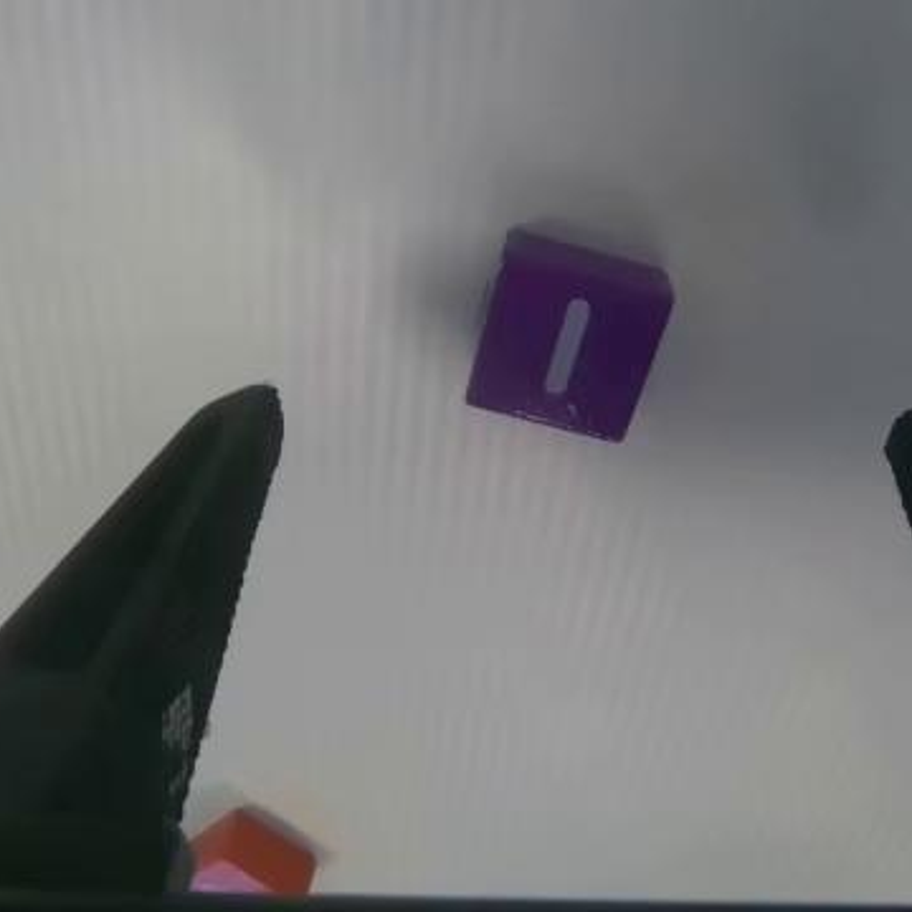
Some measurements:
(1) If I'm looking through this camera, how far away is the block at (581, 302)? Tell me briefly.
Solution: From the lens, the block at (581, 302) is about 13.7cm away.
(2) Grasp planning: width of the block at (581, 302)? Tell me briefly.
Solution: The block at (581, 302) measures 2.9cm across.
